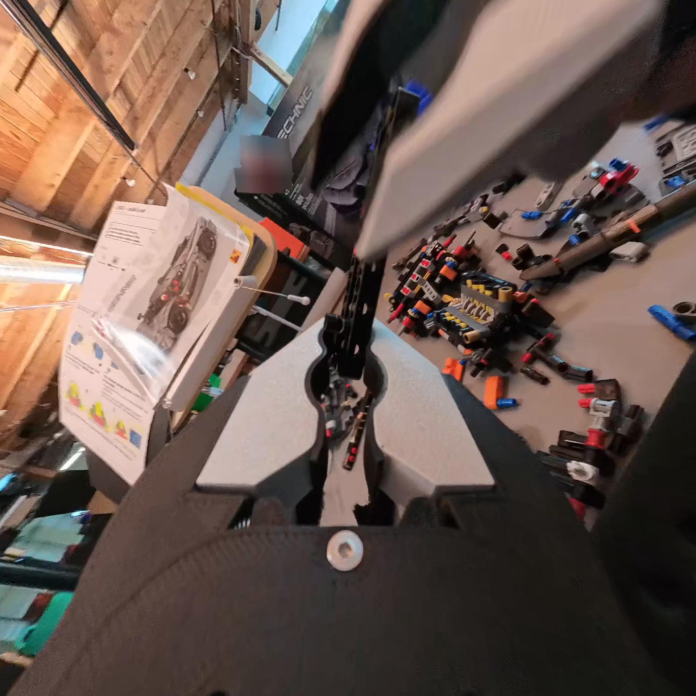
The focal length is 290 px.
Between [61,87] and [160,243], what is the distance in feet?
15.713

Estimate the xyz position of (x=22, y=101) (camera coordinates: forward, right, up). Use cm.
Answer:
(288.6, -321.5, 243.8)

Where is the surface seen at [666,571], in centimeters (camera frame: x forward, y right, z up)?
(9.4, 10.2, -7.2)

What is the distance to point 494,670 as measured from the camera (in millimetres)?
38

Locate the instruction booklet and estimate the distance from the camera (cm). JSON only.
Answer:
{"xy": [150, 320], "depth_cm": 41.0}

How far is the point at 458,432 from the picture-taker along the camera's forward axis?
75 millimetres

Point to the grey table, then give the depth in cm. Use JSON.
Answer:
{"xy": [617, 320], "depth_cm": 16.0}

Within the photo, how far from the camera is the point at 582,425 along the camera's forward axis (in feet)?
0.491

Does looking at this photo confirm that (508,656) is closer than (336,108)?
Yes

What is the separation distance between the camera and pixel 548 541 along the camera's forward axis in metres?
0.054

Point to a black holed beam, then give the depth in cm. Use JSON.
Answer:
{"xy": [356, 312], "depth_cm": 11.0}

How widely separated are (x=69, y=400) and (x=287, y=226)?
0.515 metres

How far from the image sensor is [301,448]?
71 mm

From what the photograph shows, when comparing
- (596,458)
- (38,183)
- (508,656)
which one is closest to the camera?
(508,656)

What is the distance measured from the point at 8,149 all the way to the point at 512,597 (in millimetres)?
5037

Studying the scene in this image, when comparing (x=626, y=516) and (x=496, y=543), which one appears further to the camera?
(x=626, y=516)

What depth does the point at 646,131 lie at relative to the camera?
0.658ft

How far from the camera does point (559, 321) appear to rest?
18.6cm

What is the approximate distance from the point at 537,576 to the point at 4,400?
7.293 meters

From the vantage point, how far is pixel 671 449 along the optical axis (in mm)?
106

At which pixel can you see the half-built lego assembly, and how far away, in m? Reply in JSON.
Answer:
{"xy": [471, 305], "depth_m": 0.225}
